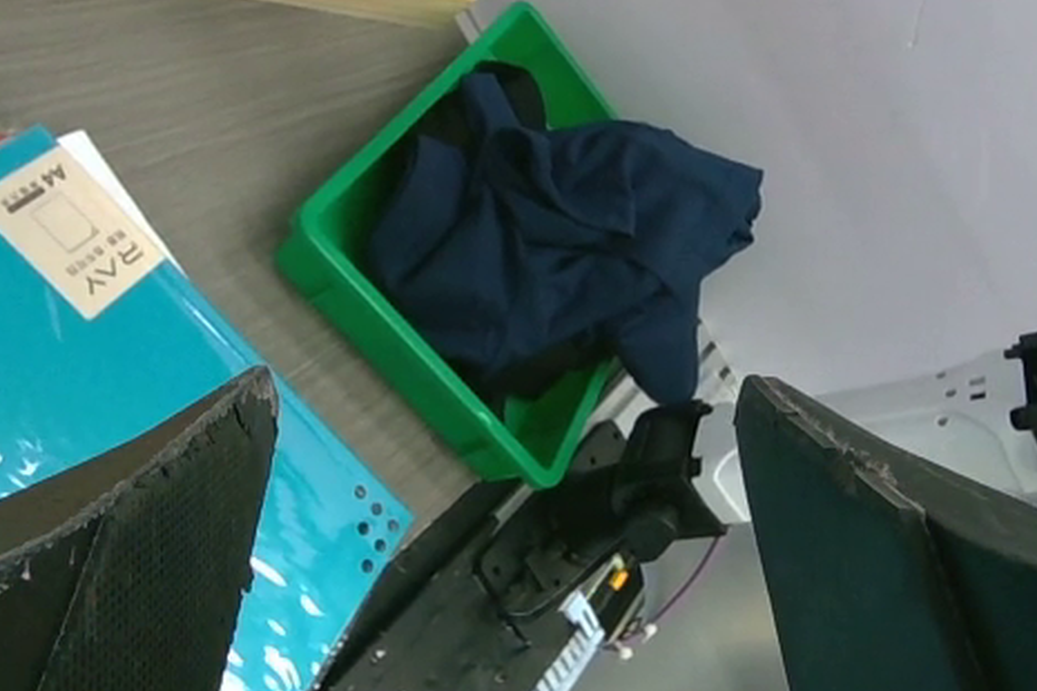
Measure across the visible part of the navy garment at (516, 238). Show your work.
True size ≈ 23.4 cm
Edge pixels: (396, 194), (697, 305)
Size in pixels = √((697 − 396)² + (305 − 194)²) = 321 px
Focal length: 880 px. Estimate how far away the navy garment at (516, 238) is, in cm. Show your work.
Distance = focal length × true size / size in pixels = 880 × 23.4 / 321 = 64.1 cm
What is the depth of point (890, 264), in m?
0.77
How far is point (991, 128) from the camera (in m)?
0.69
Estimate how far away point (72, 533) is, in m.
0.08
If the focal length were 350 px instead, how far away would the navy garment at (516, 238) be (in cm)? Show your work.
Distance = focal length × true size / size in pixels = 350 × 23.4 / 321 = 25.5 cm
